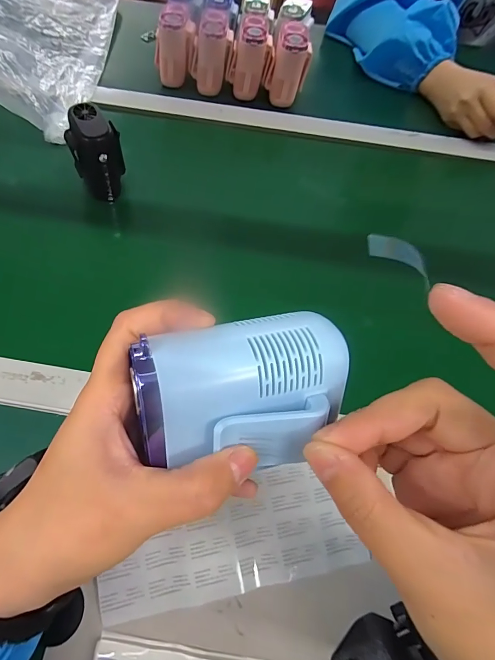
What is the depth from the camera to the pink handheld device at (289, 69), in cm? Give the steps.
Edges: (301, 22), (279, 108)
True size across the line of sight ≈ 12.6 cm
Size in the image = √((301 − 279)² + (108 − 22)²) = 89 px
Focal length ≈ 370 px
Distance from the camera = focal length × true size ÷ size in the image = 370 × 12.6 ÷ 89 = 52.4 cm
